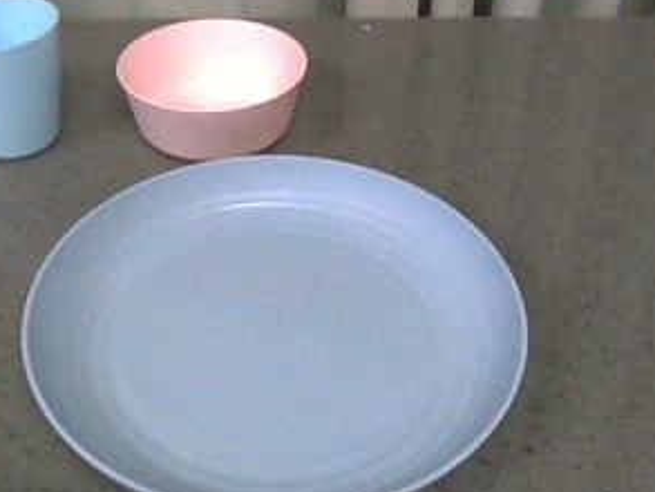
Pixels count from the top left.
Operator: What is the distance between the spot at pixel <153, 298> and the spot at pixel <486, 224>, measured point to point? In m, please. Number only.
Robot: 0.188
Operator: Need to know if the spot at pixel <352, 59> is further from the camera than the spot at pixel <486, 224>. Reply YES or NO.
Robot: YES
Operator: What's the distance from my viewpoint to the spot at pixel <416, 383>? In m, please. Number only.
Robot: 0.394
